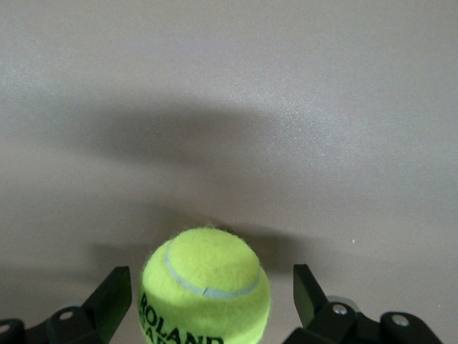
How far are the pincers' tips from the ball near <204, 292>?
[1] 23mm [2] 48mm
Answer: 2
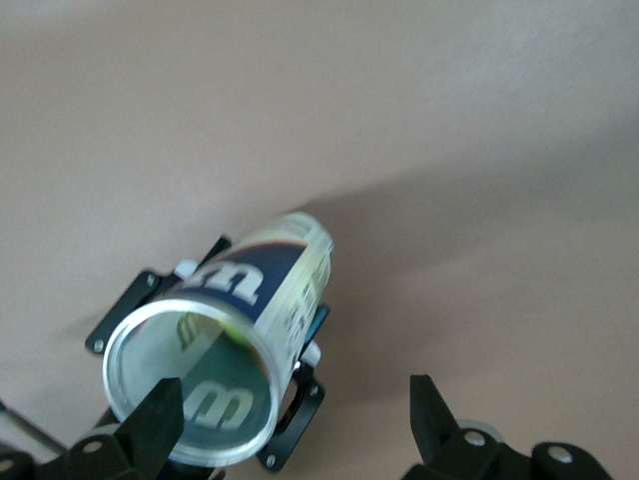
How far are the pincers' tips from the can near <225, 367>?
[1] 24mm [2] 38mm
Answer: 2
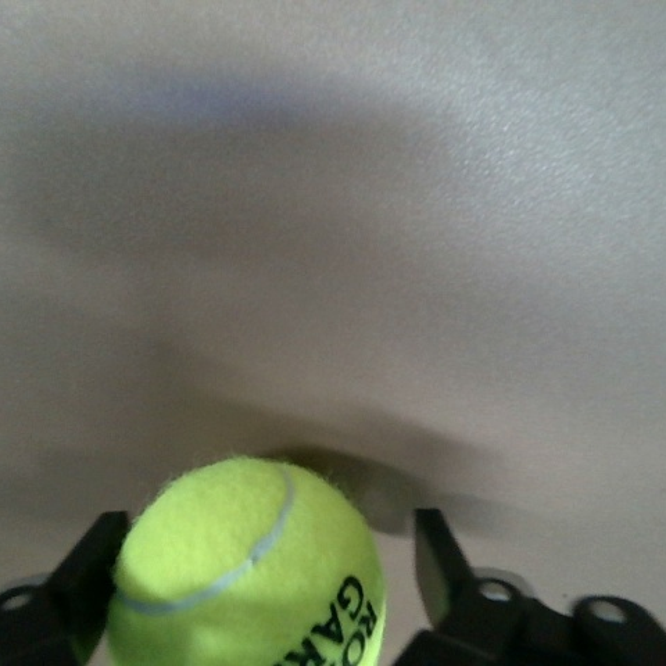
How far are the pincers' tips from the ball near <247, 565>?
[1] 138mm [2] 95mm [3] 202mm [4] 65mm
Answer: 4
